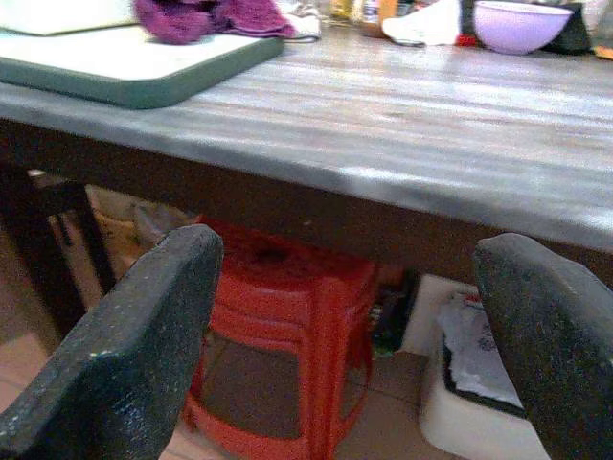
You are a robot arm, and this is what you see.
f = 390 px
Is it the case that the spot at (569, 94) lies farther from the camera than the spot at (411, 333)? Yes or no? no
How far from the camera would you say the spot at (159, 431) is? 6.8 cm
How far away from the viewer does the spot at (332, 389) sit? 58.4 cm
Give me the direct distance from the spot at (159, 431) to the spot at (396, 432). 85.9 cm
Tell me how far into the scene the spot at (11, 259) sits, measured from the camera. 52.2 cm
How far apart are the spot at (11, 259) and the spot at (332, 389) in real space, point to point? 49.2 cm
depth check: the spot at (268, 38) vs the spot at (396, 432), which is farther the spot at (396, 432)
